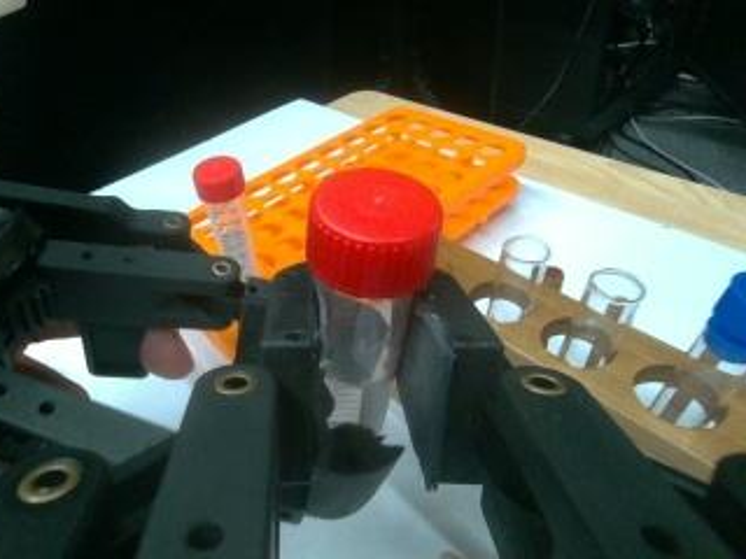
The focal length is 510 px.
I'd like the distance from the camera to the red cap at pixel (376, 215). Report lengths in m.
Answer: 0.068
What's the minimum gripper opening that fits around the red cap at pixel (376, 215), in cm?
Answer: 1.8
